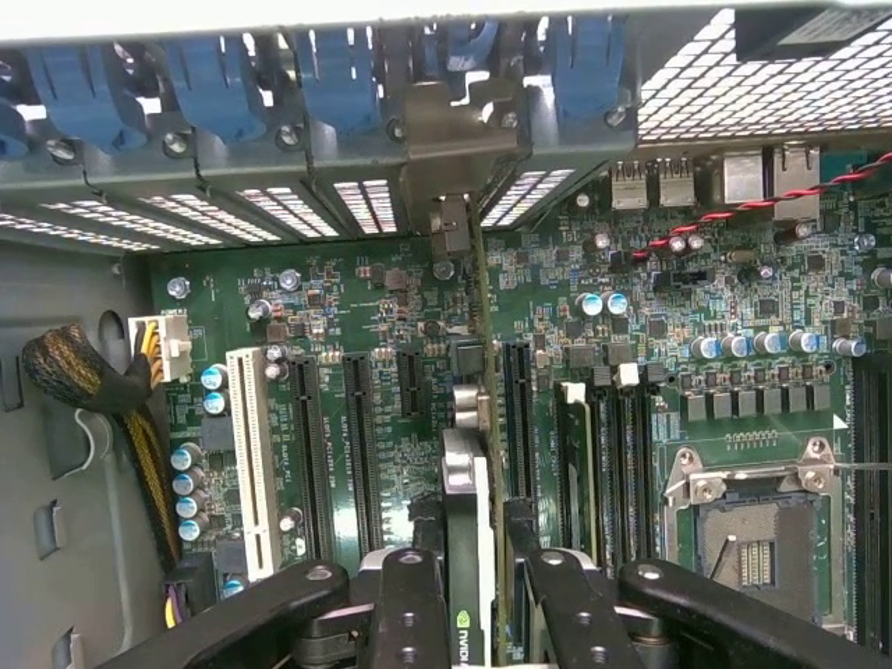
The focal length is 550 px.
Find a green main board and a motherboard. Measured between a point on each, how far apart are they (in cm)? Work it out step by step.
Green main board: pixel (540, 268), depth ≈ 21.3 cm
Motherboard: pixel (676, 407), depth ≈ 21.9 cm
Difference in the image plane ≈ 7.8 cm
Depth difference = 21.9 - 21.3 = 0.6 cm
Straight-line distance = √(difference in the image plane² + depth difference²) = √(7.8² + 0.6²) = 7.8 cm
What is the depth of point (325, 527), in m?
0.214
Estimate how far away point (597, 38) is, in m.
0.085
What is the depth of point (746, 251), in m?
0.216
